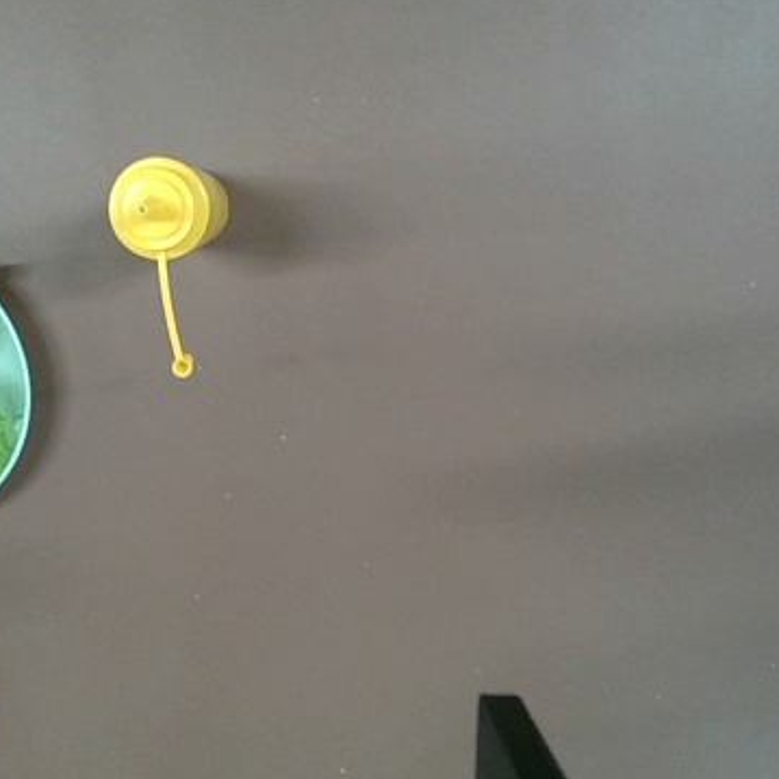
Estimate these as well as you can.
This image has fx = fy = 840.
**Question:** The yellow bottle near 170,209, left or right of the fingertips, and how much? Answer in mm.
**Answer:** left 44

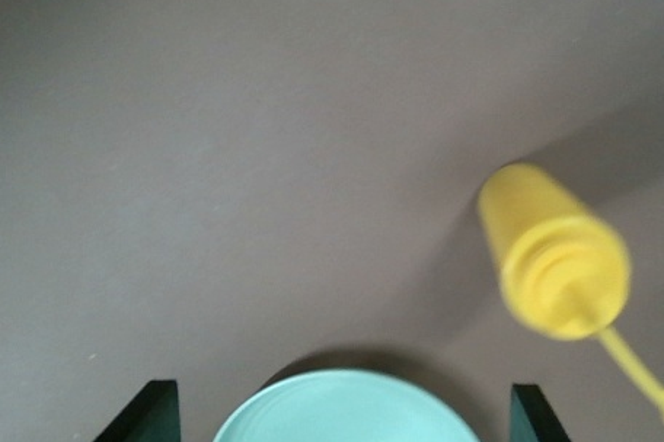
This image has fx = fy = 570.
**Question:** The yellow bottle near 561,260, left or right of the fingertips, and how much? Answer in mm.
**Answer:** right 74

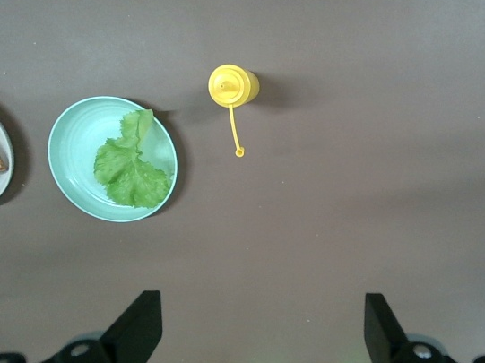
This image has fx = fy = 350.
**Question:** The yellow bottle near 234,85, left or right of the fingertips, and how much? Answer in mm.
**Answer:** left 47

